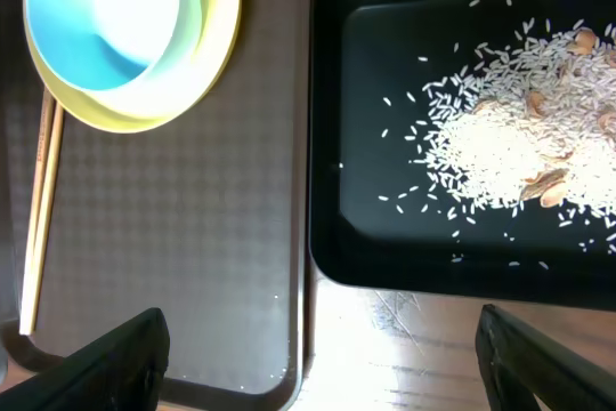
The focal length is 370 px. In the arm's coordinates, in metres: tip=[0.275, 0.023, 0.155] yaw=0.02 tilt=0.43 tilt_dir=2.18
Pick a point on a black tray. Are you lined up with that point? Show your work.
Black tray: pixel (382, 249)
Where the gripper would land: (375, 237)
Error right in the image: about 0.005 m
Error up in the image: about -0.008 m
Image right, in the arm's axes = (cos(yaw), sin(yaw)) = (cos(0.02), sin(0.02)) = (1.000, 0.020)
Image up, in the arm's axes = (-sin(yaw), cos(yaw)) = (-0.020, 1.000)
Move = error right * image right + error up * image up = 0.005 * (1.000, 0.020) + (-0.008) * (-0.020, 1.000) = (0.005, -0.008) m
Goal = tip + move = (0.275, 0.023) + (0.005, -0.008) = (0.280, 0.015) m
Distance to move = sqrt(0.005^2 + (-0.008)^2) = 0.009 m
Lined up (within 0.02 m)? 0.009 < 0.02, so yes
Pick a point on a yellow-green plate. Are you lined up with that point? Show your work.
Yellow-green plate: pixel (104, 112)
Where the gripper would land: (375, 237)
Error right in the image: about -0.214 m
Error up in the image: about 0.091 m
Image right, in the arm's axes = (cos(yaw), sin(yaw)) = (cos(0.02), sin(0.02)) = (1.000, 0.020)
Image up, in the arm's axes = (-sin(yaw), cos(yaw)) = (-0.020, 1.000)
Move = error right * image right + error up * image up = -0.214 * (1.000, 0.020) + 0.091 * (-0.020, 1.000) = (-0.216, 0.087) m
Goal = tip + move = (0.275, 0.023) + (-0.216, 0.087) = (0.059, 0.110) m
Distance to move = sqrt((-0.216)^2 + 0.087^2) = 0.233 m
Lined up (within 0.02 m)? 0.233 >= 0.02, so no
